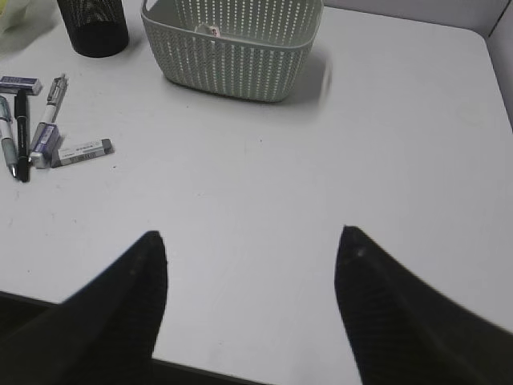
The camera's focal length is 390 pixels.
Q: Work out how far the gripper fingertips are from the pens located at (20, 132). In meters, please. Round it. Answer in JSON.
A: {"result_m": 0.42}
